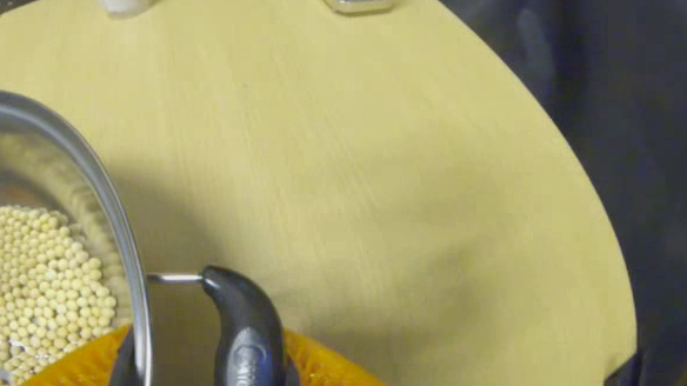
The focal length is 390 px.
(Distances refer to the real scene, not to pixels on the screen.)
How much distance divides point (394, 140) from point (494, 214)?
0.091 m

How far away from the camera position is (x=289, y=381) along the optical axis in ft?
0.329

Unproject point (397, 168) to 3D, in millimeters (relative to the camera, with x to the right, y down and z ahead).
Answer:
(37, -17, 252)

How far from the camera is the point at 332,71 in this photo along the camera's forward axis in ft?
0.978

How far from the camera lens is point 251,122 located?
25.6cm

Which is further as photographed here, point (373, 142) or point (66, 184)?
point (373, 142)

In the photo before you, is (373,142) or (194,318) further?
(373,142)

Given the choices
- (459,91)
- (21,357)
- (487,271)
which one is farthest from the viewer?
(459,91)

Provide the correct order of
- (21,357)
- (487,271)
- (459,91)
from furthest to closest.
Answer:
(459,91), (487,271), (21,357)

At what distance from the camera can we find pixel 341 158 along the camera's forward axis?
0.820 feet

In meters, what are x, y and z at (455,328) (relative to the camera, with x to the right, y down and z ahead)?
(0.072, 0.086, 0.202)

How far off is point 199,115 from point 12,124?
14.0 centimetres

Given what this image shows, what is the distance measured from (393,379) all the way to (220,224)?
144 millimetres

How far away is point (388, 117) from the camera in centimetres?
27.7

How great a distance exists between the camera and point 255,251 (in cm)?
20.7

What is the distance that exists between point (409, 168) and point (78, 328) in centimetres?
22.8

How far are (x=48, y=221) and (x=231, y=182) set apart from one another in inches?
4.60

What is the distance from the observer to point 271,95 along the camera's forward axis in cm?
27.3

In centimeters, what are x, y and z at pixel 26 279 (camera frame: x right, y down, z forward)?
(-17.1, 6.1, 15.1)

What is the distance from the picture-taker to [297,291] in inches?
7.86

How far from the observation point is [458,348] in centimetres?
19.5

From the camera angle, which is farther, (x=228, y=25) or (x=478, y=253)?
(x=228, y=25)

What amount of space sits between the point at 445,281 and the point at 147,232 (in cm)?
18.2
